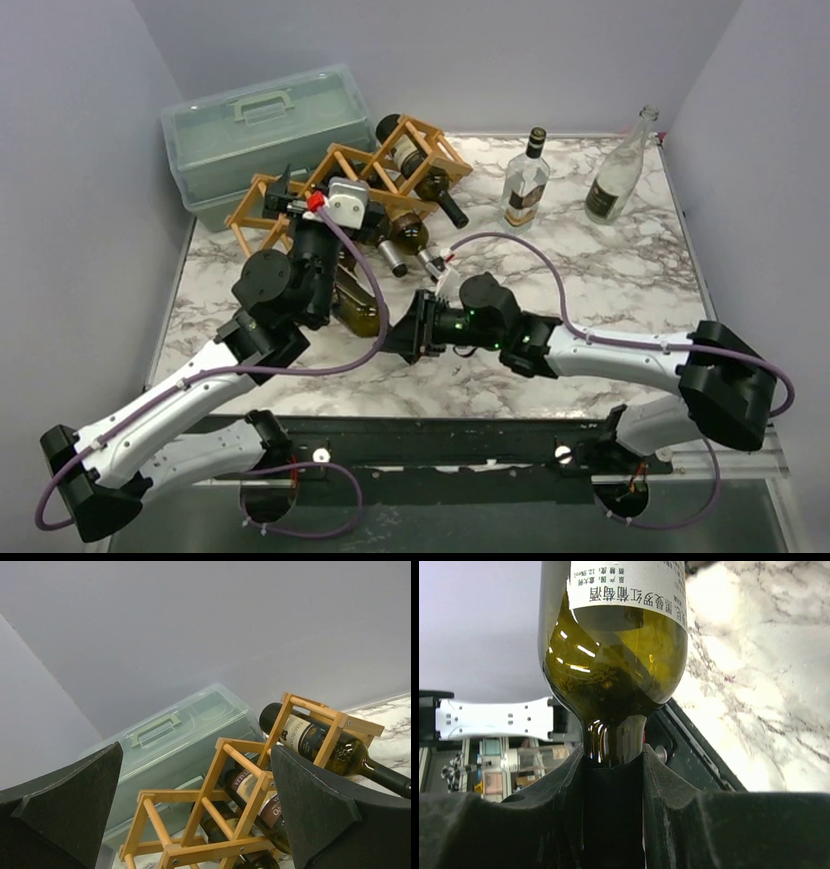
The side-to-side move that centers the gripper on the wine rack at pixel (x=244, y=818) is 5.8 centimeters to the right.
The axial distance from the jaws to the wine rack at pixel (x=244, y=818) is 3.6 centimeters.
